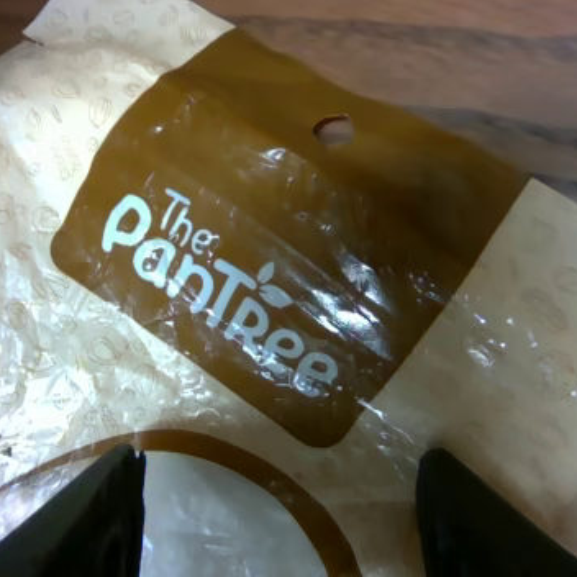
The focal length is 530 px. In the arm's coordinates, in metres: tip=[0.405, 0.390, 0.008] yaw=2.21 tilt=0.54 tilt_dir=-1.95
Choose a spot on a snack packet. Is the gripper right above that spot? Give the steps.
Snack packet: pixel (274, 300)
Going straight down, the gripper lands at: (297, 469)
Gap right in the picture ≈ -0.005 m
Gap up in the picture ≈ 0.031 m
Picture right, in the arm's axes = (cos(yaw), sin(yaw)) = (cos(2.21), sin(2.21)) = (-0.597, 0.803)
Picture up, in the arm's axes = (-sin(yaw), cos(yaw)) = (-0.803, -0.597)
Move = gap right × picture right + gap up × picture up = -0.005 × (-0.597, 0.803) + 0.031 × (-0.803, -0.597) = (-0.022, -0.023) m
New position = tip + move = (0.405, 0.390) + (-0.022, -0.023) = (0.383, 0.367) m
Length of the move = √((-0.022)² + (-0.023)²) = 0.032 m
Lined up (within 0.02 m)? 0.032 ≥ 0.02, so no
